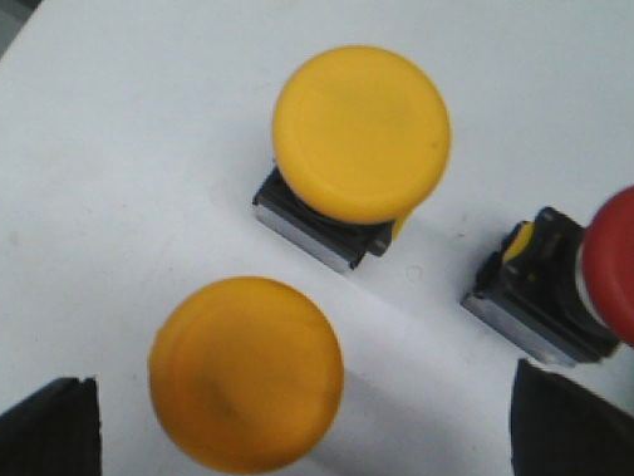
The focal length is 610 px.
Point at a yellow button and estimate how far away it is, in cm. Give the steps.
Position in the image: (246, 361)
Endpoints: (246, 278), (246, 472)
Span in the image = 472 − 278 = 194 px
Real span ≈ 3.8 cm
Distance = focal length × real span / span in the image = 610 × 3.8 / 194 = 11.9 cm
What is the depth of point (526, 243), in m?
0.17
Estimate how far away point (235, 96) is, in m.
0.21
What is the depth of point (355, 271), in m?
0.20
